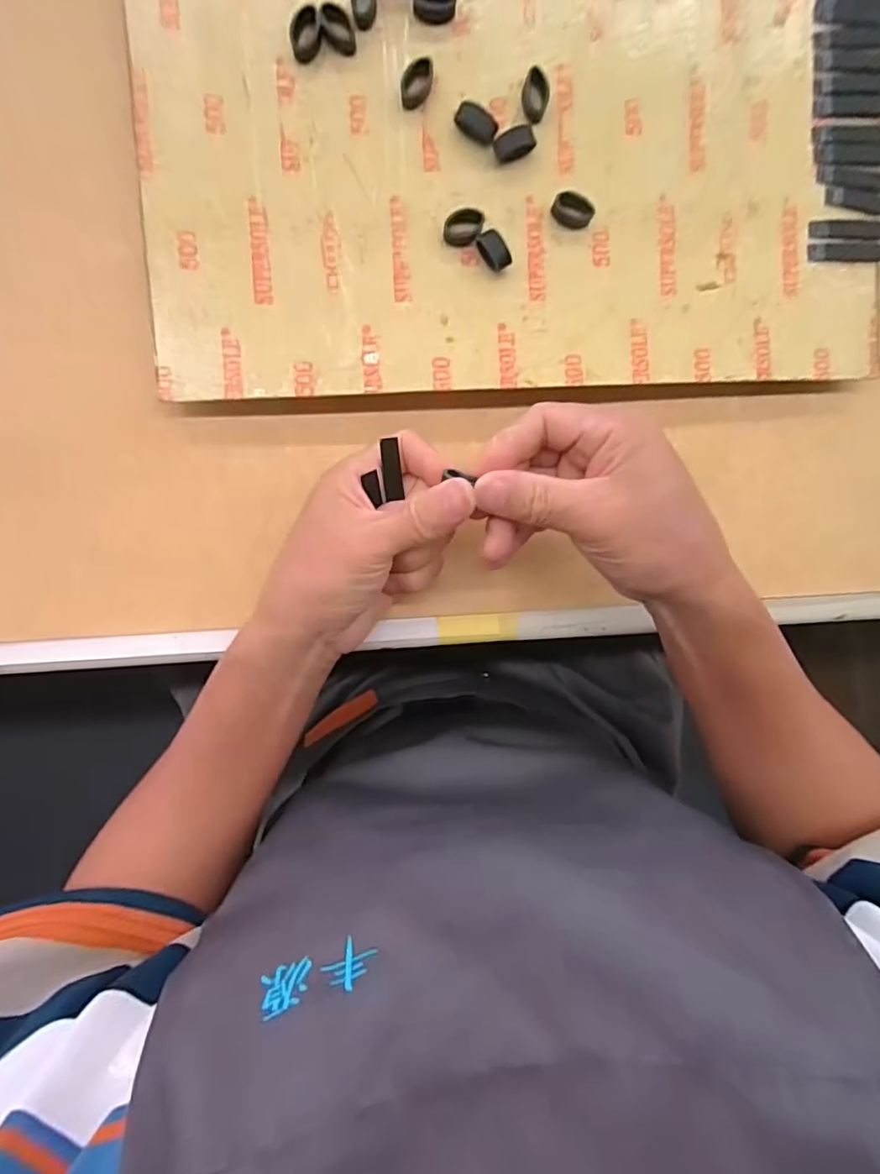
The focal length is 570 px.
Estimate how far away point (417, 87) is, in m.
0.285
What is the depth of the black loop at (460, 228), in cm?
29.8
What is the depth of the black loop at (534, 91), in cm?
29.6
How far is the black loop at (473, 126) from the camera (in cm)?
29.4
